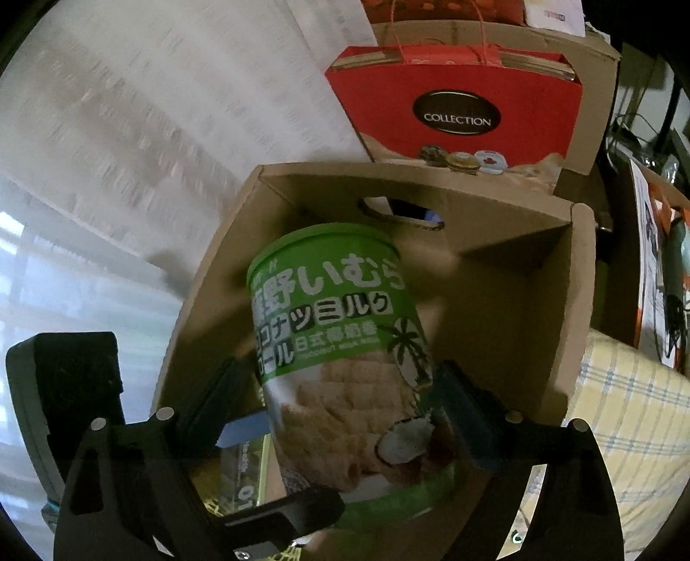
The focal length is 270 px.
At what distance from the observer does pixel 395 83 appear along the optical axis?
25.2 centimetres

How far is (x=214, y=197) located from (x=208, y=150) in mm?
41

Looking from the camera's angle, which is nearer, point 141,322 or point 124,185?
point 124,185

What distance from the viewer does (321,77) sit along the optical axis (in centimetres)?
19.1

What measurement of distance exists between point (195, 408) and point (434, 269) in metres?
0.18

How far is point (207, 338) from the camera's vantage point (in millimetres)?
192

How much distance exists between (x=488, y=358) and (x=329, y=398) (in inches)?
4.94

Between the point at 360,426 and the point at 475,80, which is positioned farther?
the point at 475,80

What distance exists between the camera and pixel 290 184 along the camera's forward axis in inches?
7.43

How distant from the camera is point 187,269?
186 mm

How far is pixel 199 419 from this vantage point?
0.07 meters

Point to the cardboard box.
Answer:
(578, 276)

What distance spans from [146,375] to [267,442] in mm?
291

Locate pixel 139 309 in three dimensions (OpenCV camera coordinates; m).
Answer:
(-0.256, 0.030, 0.268)

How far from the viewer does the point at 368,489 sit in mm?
72

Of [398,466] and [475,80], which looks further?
[475,80]

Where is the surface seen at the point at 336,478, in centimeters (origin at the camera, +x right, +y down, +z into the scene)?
(-0.1, 6.7, 7.5)

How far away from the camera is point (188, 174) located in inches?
6.42
